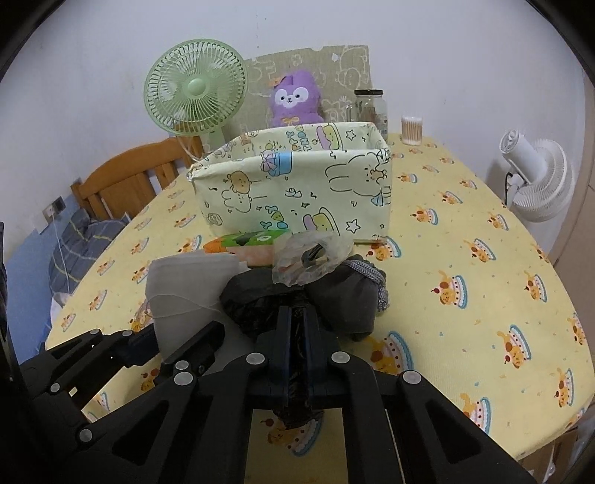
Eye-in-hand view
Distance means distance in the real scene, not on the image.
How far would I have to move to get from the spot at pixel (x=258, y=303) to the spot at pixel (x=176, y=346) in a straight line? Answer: ~0.058 m
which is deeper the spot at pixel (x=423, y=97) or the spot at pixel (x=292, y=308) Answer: the spot at pixel (x=423, y=97)
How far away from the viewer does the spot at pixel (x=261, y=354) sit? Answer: ~0.078 m
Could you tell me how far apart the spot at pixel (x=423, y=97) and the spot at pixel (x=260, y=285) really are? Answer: ~0.696 m
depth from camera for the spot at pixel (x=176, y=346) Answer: ~0.115 m
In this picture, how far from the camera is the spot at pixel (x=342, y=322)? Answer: ~0.134 m
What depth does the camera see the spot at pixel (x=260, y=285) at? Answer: ~0.139 m
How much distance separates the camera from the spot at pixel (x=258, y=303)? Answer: ~0.130 m
